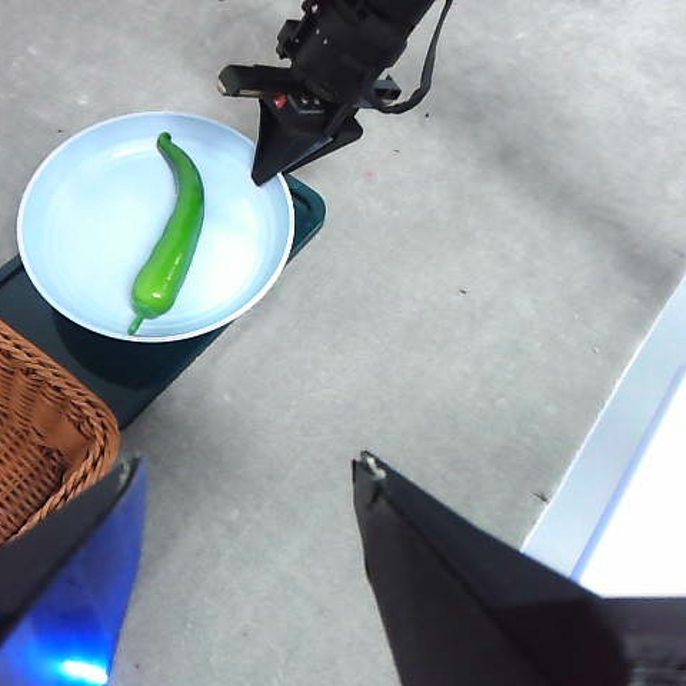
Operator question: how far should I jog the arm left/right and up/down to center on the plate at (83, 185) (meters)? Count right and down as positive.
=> (-0.128, -0.012)
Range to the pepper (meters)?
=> 0.468
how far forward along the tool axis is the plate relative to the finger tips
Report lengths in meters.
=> 0.391
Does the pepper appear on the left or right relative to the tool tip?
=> left
